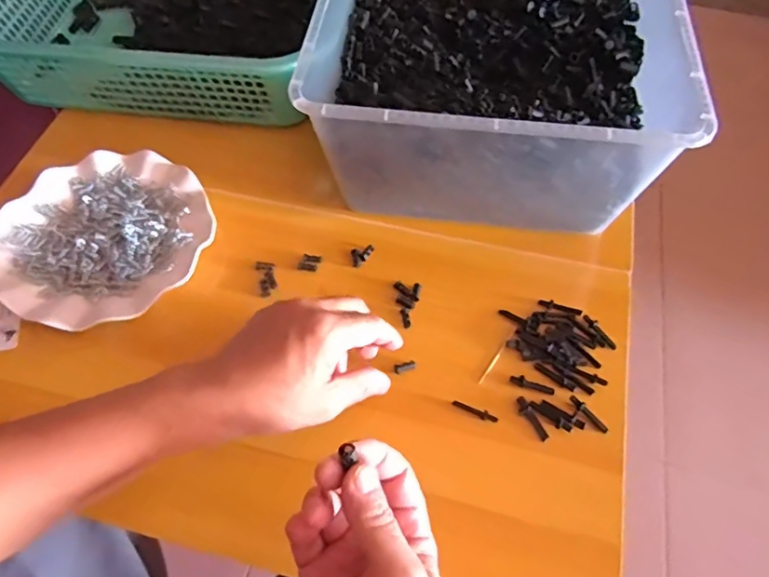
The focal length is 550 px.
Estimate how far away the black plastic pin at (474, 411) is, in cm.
41.5
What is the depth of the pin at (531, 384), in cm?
42.4
